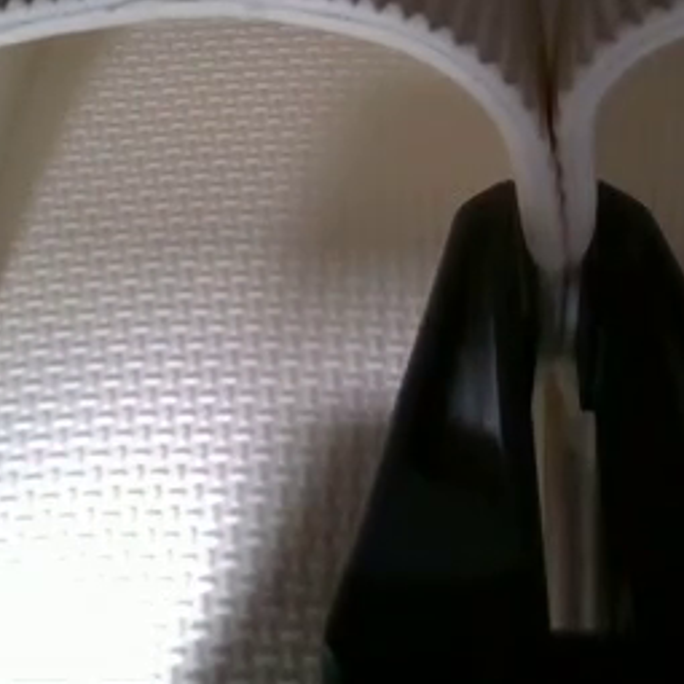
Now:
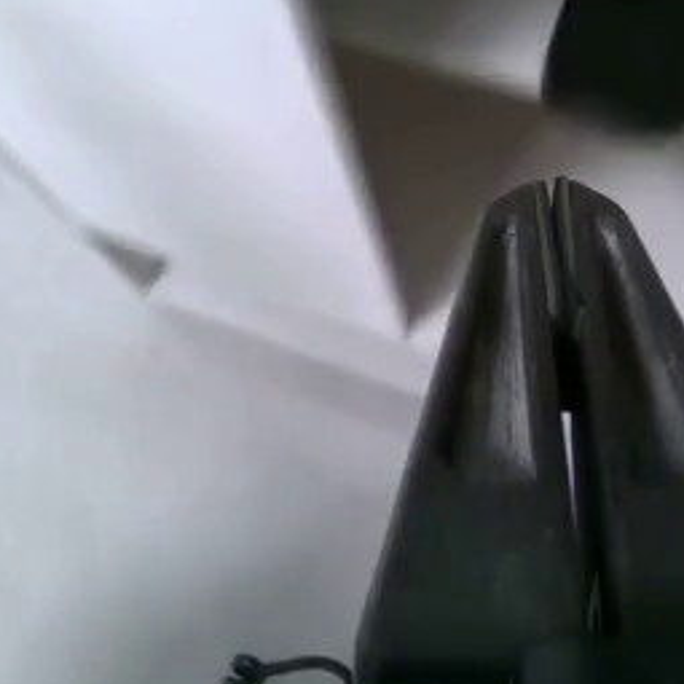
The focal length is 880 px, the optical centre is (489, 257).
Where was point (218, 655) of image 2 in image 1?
out of view
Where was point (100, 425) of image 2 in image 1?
out of view
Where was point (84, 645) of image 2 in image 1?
out of view
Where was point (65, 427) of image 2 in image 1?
out of view
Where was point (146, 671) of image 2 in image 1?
out of view
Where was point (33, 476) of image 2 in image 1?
out of view
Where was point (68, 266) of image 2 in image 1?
out of view
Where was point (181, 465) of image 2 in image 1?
out of view
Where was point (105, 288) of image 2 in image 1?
out of view
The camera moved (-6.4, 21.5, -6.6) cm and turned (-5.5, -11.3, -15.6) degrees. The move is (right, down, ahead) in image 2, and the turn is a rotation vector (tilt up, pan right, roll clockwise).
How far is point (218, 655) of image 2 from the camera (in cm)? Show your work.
Same point in image 1: out of view, so can't triangulate
Depth ≈ 65.3 cm
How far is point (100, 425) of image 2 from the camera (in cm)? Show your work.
Same point in image 1: out of view, so can't triangulate
Depth ≈ 72.9 cm
